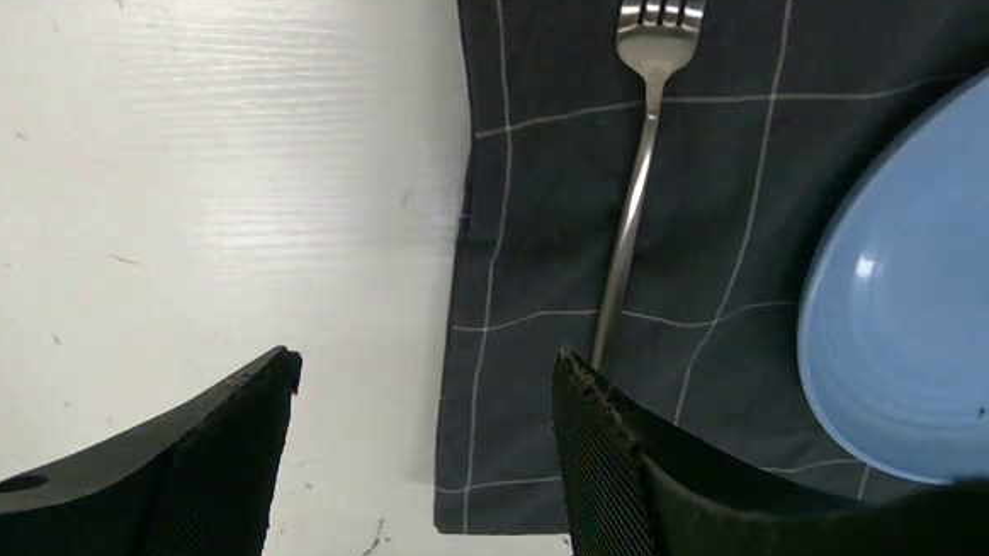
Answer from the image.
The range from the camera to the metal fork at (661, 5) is 21 cm.
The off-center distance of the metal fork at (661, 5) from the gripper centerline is 7 cm right.
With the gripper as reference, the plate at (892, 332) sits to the right.
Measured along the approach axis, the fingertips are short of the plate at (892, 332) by 8 cm.
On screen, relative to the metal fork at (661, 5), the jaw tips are lower.
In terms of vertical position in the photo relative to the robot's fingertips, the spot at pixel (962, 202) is further up.
